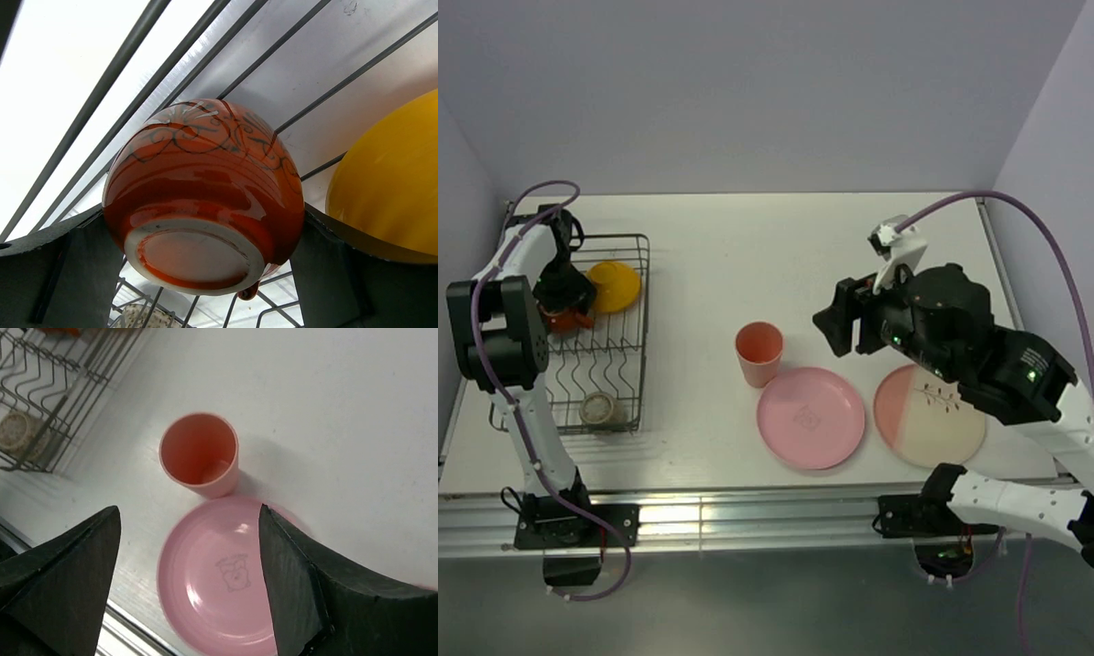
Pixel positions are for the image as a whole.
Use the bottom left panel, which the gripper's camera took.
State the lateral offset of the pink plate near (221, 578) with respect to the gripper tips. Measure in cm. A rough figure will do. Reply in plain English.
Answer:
Seen from the wrist camera, the pink plate near (221, 578) is offset from the fingertips by 3 cm to the right.
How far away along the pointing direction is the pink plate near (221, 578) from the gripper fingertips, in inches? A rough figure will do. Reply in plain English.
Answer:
Projected onto the approach axis, the distance from the fingertips to the pink plate near (221, 578) comes to 4 in.
